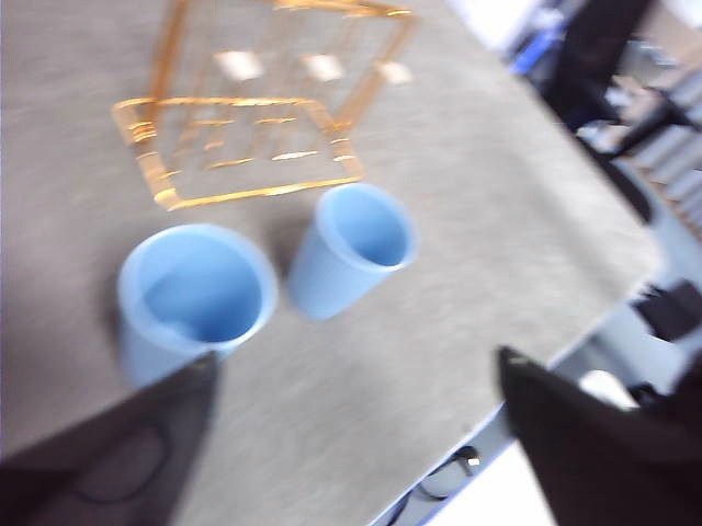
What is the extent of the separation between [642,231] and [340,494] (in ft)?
2.37

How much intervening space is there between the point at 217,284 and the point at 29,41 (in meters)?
0.33

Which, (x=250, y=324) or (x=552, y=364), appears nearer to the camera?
(x=250, y=324)

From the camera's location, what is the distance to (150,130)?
462 mm

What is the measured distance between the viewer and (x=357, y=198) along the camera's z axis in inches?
16.12

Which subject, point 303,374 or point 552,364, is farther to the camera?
point 552,364

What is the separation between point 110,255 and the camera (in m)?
0.39

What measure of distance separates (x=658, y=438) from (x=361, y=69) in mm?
701

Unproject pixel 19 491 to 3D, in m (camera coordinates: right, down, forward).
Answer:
(-0.044, 0.030, 0.065)

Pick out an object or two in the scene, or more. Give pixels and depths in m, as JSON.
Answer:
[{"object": "cup rack", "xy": [263, 104], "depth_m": 0.571}]

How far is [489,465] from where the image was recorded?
454 mm

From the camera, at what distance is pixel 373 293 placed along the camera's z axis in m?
0.49

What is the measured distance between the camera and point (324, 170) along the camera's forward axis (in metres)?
0.56

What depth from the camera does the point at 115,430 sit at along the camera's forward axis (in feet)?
0.29

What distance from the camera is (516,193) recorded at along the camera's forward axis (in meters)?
0.73

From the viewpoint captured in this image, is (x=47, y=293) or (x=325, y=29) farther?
(x=325, y=29)

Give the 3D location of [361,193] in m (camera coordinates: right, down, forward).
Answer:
(0.002, -0.058, 0.407)

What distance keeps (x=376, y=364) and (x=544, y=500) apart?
343 mm
